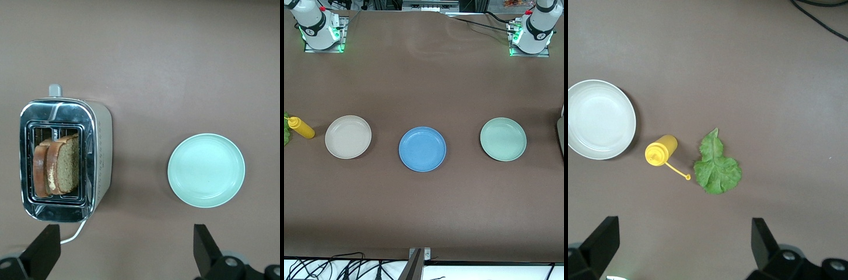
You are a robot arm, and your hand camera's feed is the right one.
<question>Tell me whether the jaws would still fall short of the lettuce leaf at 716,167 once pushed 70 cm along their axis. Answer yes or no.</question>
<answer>No.</answer>
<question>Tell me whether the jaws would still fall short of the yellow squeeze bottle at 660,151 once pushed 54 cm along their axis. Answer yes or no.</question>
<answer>No.</answer>
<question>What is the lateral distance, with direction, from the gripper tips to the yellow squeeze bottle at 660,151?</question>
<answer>67 mm left.</answer>
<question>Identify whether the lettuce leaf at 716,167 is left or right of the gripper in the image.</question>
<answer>Right.</answer>
